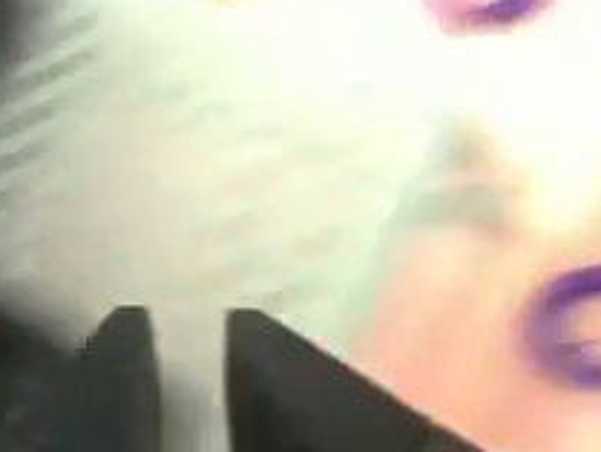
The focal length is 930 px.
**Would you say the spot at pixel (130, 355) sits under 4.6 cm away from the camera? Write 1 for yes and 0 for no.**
0

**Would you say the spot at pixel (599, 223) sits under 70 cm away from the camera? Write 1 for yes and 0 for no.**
1

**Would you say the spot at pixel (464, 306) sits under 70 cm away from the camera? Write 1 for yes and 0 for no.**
1

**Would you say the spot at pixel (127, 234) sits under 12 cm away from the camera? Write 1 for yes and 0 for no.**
0

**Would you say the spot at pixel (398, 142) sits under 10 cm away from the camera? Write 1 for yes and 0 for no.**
0

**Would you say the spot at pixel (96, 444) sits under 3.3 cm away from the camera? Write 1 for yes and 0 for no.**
0

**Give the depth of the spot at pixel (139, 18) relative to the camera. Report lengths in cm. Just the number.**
27.4

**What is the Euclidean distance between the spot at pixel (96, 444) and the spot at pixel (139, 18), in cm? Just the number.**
22.0

